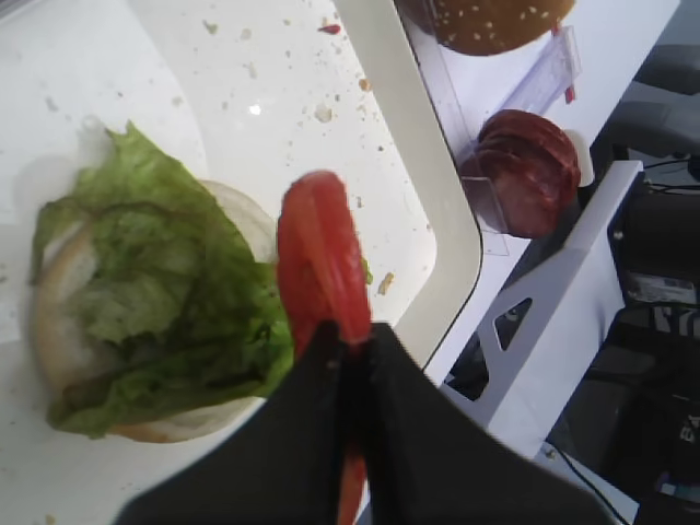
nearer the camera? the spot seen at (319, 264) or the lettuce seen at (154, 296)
I'd say the spot seen at (319, 264).
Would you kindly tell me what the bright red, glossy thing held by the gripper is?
It looks like a slice of tomato.
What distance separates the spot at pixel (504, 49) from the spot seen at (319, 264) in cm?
I get 16.7 cm.
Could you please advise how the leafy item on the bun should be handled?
Pinch it lightly and lift it slowly, as the leaves can tear or bruise easily.
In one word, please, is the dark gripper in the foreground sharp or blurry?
Blurry
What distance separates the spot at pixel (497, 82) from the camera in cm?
Close to 33.4 cm.
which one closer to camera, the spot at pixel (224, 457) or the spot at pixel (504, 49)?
Pretty sure it's the spot at pixel (224, 457).
